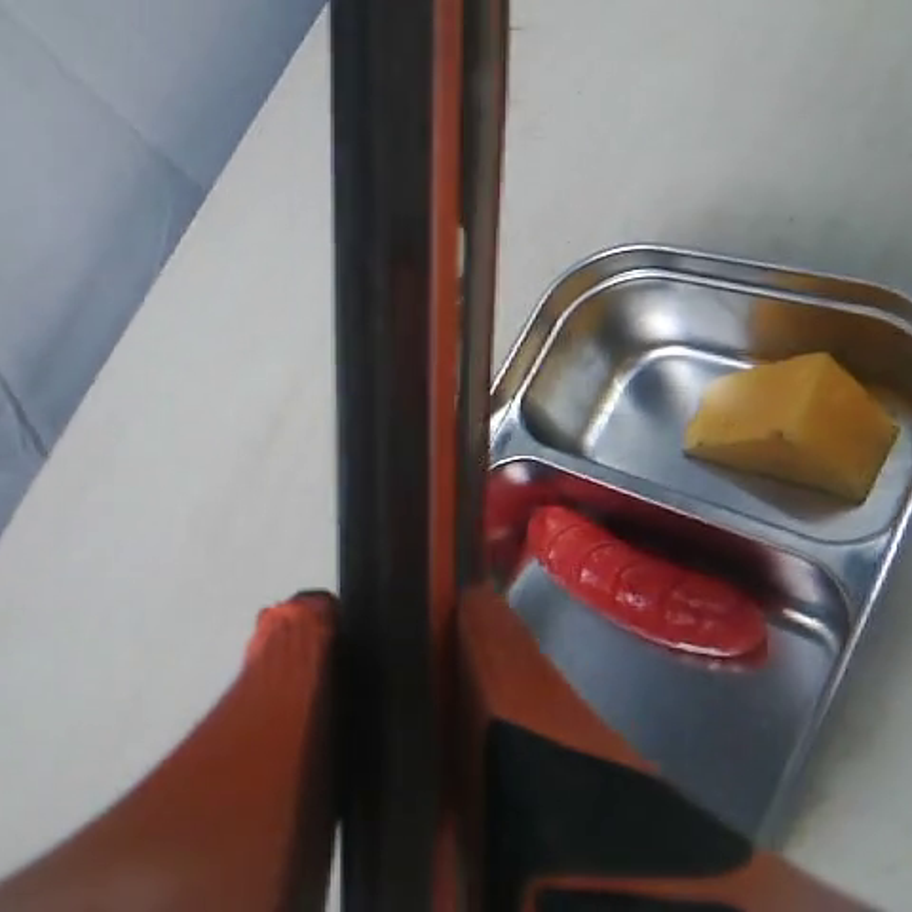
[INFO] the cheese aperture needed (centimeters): 4.8
